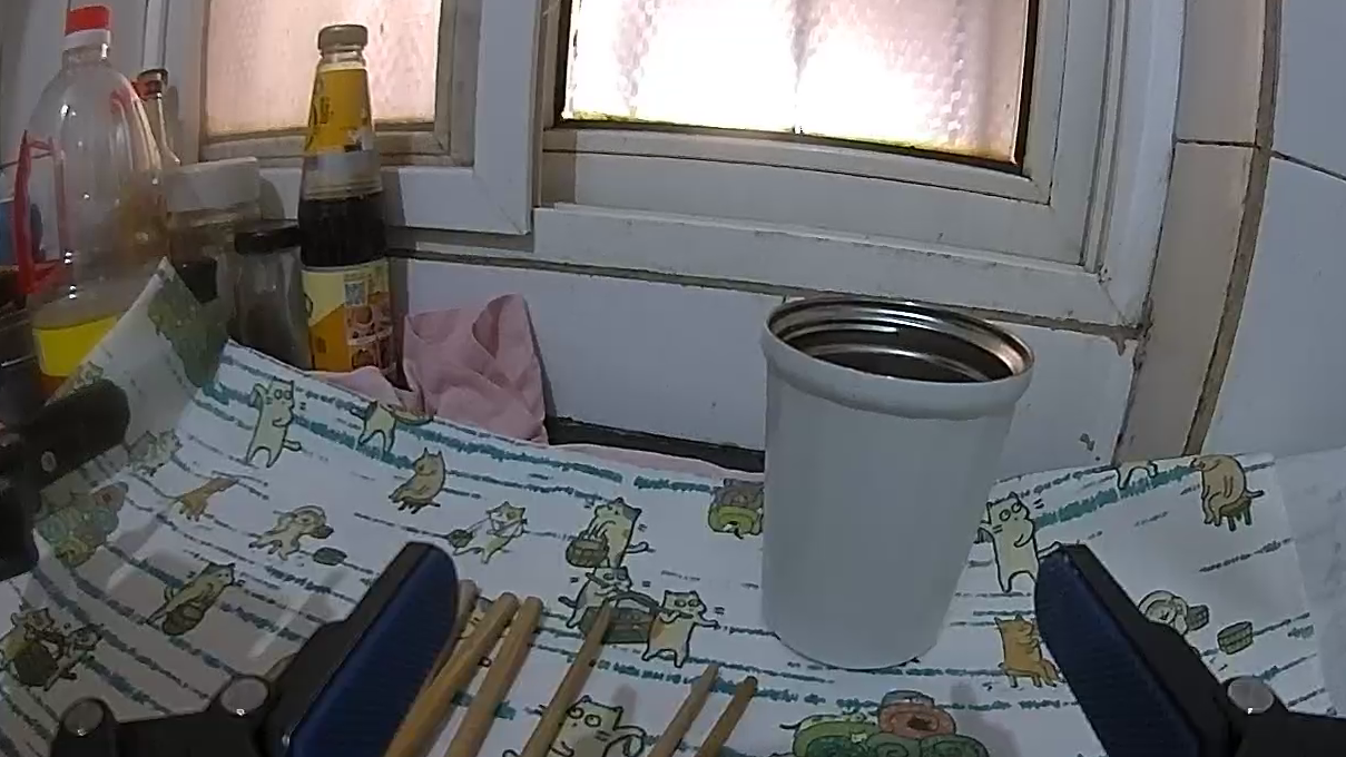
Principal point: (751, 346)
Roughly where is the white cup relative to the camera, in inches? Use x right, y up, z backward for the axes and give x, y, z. [1.6, -1.5, -7.7]
